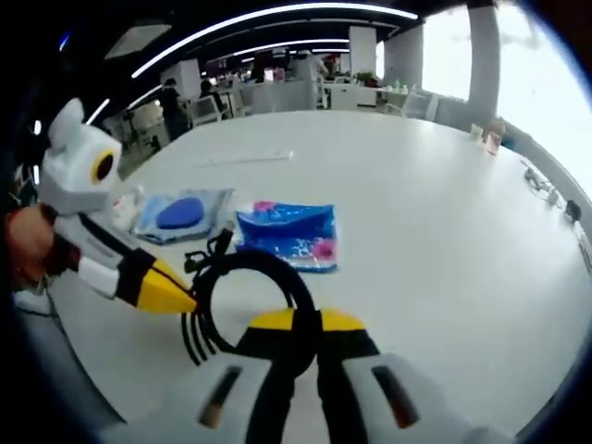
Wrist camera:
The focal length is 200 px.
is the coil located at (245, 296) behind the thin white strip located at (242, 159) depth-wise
no

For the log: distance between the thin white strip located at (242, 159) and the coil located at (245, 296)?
367 millimeters

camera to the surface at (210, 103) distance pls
2091 millimeters

